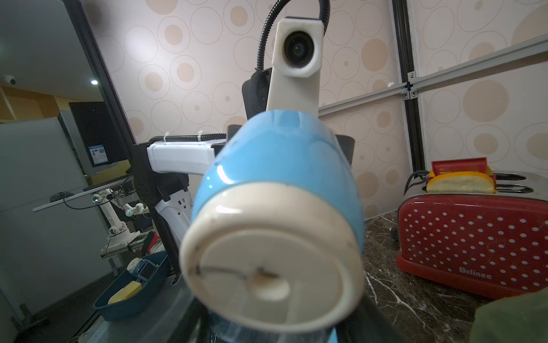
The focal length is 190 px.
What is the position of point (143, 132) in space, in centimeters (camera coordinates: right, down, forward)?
(-45.6, -12.5, 67.7)

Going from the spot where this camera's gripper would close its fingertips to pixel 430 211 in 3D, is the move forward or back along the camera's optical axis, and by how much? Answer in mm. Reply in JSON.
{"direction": "forward", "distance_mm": 304}

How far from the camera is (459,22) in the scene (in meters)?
0.53

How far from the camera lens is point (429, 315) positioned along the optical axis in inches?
14.76

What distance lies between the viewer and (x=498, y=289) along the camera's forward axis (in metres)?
0.35

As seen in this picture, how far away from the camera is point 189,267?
52 millimetres

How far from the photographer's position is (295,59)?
0.14 metres

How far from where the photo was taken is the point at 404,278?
1.525 ft

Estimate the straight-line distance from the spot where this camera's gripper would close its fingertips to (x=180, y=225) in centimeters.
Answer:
37.6

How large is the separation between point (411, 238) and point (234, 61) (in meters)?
0.71

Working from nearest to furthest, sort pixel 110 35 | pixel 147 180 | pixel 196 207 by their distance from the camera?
pixel 196 207, pixel 147 180, pixel 110 35

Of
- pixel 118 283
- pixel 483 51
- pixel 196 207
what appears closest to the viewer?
pixel 196 207

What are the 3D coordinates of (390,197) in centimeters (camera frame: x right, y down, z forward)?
(49.5, 10.6, 81.0)

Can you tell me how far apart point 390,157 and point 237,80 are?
0.66 metres

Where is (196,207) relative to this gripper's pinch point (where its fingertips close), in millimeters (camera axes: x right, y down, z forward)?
(-23, -40, -39)

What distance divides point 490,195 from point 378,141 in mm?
442

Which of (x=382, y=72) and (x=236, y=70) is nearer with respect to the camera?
(x=236, y=70)

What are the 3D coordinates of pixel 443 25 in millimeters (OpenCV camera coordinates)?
(507, -401, 570)

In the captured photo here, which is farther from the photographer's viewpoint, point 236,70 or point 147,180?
point 236,70

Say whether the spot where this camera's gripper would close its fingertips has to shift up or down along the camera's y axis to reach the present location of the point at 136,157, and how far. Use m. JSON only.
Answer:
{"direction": "up", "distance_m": 0.075}

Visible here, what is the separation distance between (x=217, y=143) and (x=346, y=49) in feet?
2.08

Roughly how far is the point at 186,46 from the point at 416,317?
2.983 ft

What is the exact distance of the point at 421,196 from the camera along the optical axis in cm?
41.7

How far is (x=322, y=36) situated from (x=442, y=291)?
54.4 centimetres

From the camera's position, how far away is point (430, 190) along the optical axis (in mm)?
414

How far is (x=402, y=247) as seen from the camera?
1.515 ft
